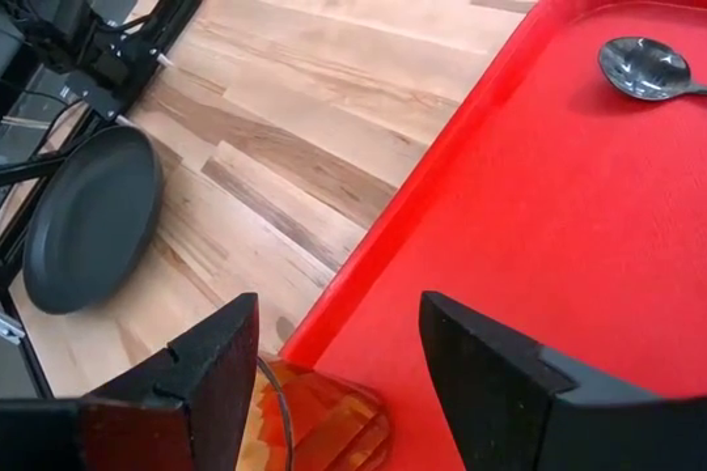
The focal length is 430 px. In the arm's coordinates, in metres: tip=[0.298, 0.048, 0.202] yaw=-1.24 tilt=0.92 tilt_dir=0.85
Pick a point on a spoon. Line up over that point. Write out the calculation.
Spoon: at (646, 69)
Spot straight below the gripper: (499, 374)
Error right in the picture ≈ 0.123 m
Error up in the picture ≈ 0.187 m
Picture right, in the arm's axes = (cos(yaw), sin(yaw)) = (cos(-1.24), sin(-1.24)) = (0.325, -0.946)
Picture up, in the arm's axes = (-sin(yaw), cos(yaw)) = (0.946, 0.325)
Move = error right × picture right + error up × picture up = 0.123 × (0.325, -0.946) + 0.187 × (0.946, 0.325) = (0.217, -0.056) m
Target = tip + move = (0.298, 0.048) + (0.217, -0.056) = (0.515, -0.008) m
Distance to move = √(0.217² + (-0.056)²) = 0.224 m
Lined up before moving (within 0.02 m)? 0.224 ≥ 0.02, so no
